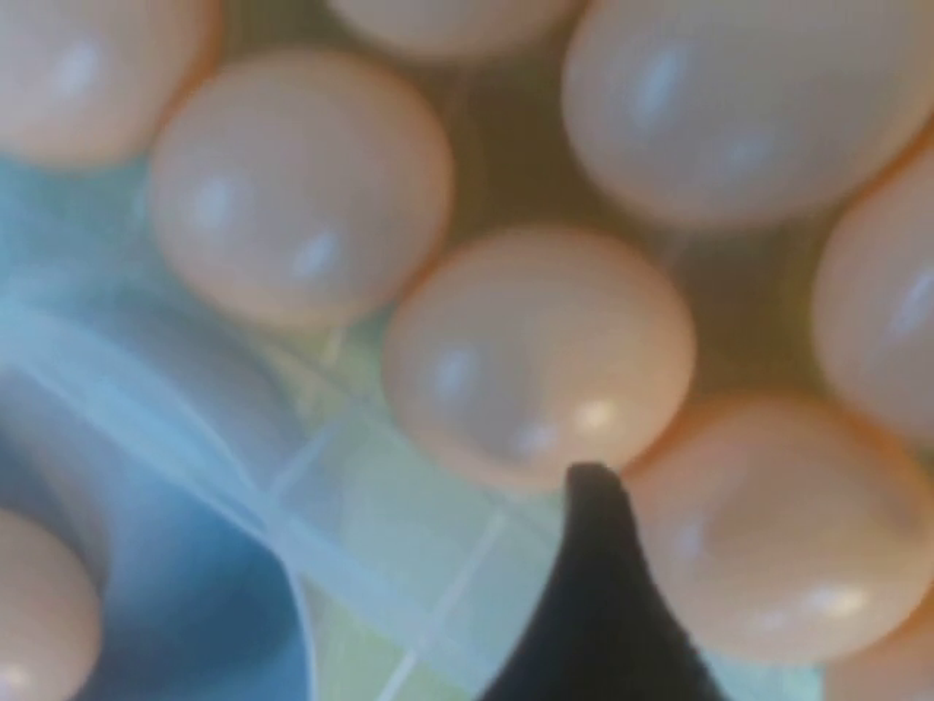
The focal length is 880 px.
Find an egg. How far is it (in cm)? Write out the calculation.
Pixel: (540, 357)
Edges: (437, 462), (642, 257)
Size in the image = sqrt((642 - 437)^2 + (462 - 257)^2) = 290 px
Physical size ≈ 4.6 cm
Distance = focal length * physical size / size in the image = 880 * 4.6 / 290 = 14.0 cm
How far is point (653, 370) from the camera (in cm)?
13.1
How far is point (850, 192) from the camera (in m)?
0.125
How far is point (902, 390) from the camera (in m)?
0.126
